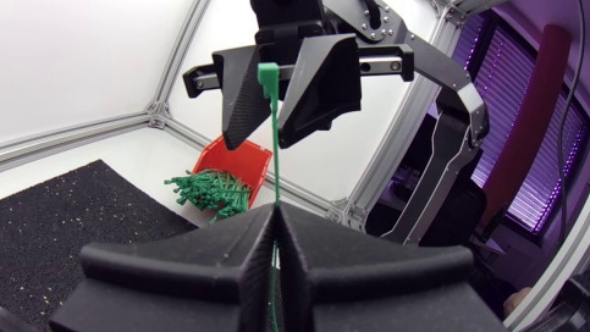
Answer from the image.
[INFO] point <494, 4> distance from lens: 0.483 meters
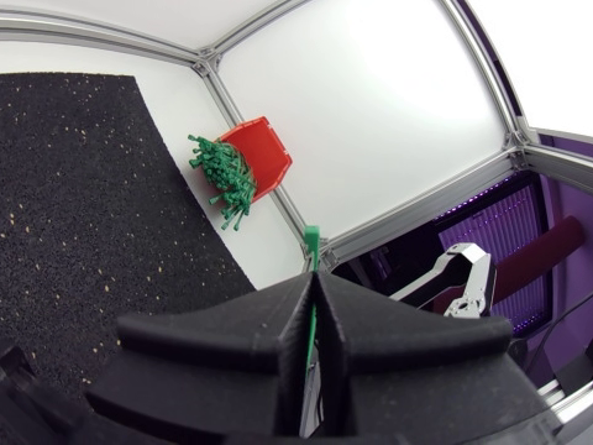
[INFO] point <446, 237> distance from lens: 2.519 meters
